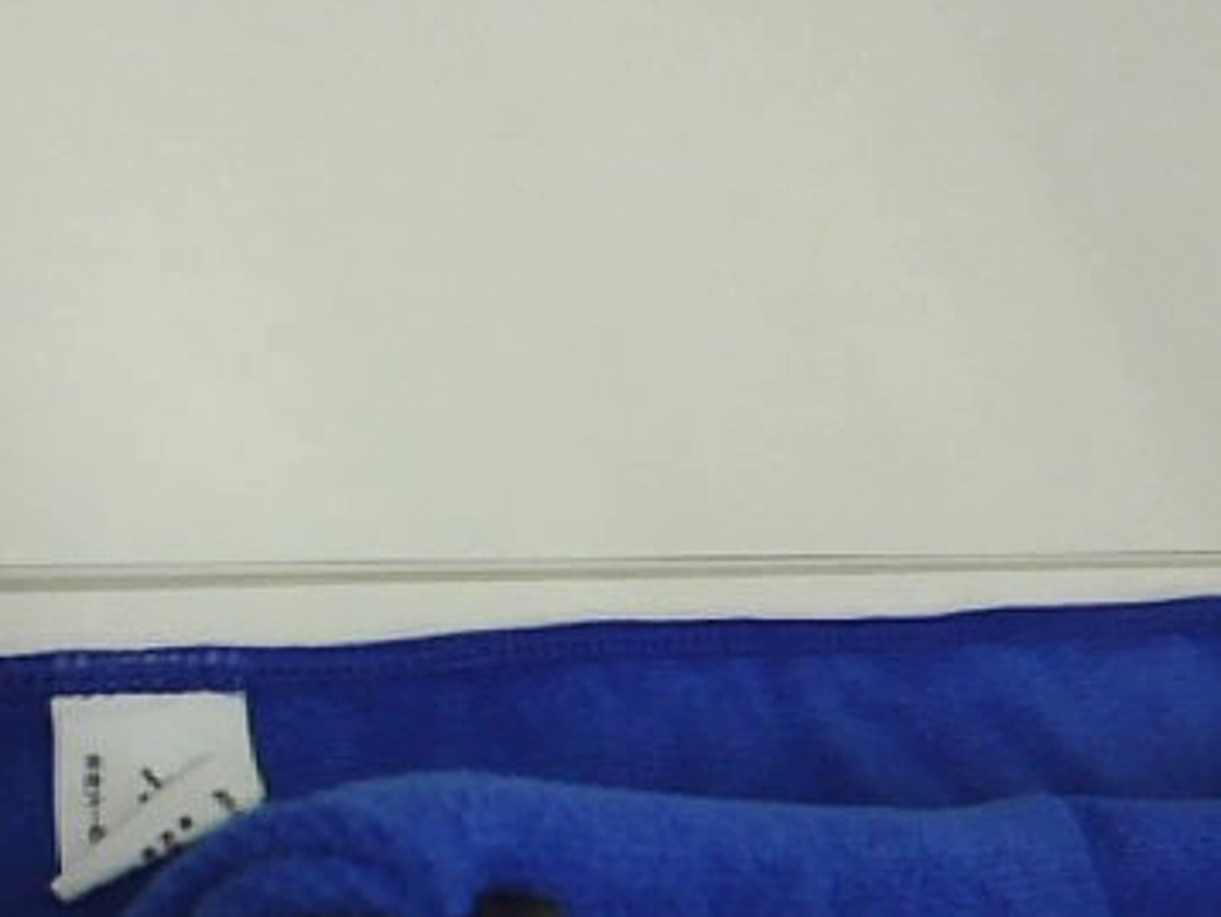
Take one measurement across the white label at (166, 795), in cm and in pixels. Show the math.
Real size ≈ 2.7 cm
Endpoints: (53, 799), (265, 793)
Apparent size = √((265 − 53)² + (799 − 793)²) = 212 px
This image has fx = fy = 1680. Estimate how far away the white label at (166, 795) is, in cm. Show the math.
Distance from the camera = focal length × real size / apparent size = 1680 × 2.7 / 212 = 21.4 cm
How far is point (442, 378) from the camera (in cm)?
27.6
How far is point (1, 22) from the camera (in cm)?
27.6
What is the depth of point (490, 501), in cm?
26.7
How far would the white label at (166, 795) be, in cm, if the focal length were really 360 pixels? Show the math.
Distance from the camera = focal length × real size / apparent size = 360 × 2.7 / 212 = 4.6 cm
